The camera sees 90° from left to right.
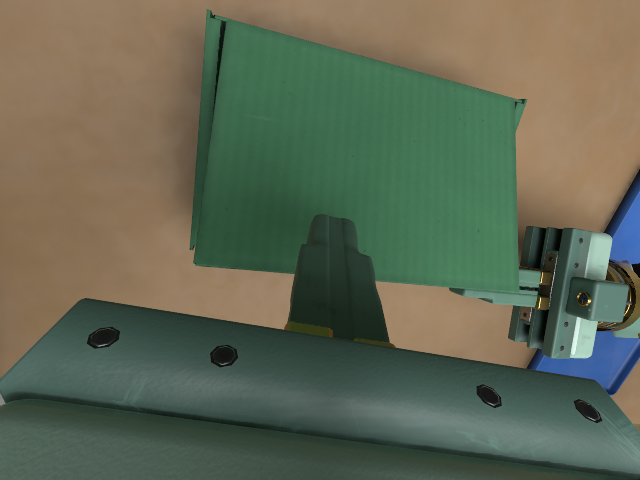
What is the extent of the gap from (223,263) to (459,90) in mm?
215

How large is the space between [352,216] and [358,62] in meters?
0.110

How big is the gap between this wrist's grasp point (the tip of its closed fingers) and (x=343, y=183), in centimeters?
6.7

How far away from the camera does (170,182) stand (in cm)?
30.3

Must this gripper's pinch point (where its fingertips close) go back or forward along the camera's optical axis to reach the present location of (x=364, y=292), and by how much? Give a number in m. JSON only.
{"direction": "back", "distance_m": 0.051}

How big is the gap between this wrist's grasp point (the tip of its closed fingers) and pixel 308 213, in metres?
0.051

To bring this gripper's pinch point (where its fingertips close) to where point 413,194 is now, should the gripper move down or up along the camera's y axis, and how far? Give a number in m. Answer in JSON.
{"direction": "up", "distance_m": 0.029}

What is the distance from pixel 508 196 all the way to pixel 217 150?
212 mm

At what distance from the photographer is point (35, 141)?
27.0 cm

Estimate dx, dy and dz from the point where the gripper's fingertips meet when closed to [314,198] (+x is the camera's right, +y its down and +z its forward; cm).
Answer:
(-0.8, -2.4, 4.9)

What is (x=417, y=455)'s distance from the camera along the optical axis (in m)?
0.049

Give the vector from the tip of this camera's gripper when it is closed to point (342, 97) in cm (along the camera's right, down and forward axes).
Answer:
(1.0, -9.4, 6.4)

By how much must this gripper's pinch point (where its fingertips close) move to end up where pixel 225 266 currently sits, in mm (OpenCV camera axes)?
(-59, 18, 30)

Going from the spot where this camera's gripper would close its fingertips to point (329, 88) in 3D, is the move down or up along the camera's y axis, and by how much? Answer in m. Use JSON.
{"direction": "up", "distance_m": 0.099}

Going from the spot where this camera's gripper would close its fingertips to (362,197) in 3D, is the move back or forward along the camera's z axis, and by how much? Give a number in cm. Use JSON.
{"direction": "forward", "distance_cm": 5.9}

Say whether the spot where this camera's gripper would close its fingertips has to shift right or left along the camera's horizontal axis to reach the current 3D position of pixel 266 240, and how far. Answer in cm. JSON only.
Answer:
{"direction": "left", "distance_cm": 3.7}

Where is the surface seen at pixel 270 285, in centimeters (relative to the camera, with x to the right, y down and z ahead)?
(-5.6, 5.1, 36.0)

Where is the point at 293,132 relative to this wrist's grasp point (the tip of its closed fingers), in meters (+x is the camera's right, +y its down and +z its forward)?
(-0.022, -0.066, 0.051)

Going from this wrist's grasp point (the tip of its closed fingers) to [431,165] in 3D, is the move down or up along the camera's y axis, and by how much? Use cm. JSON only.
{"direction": "up", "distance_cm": 5.1}

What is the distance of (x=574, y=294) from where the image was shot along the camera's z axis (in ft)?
0.867
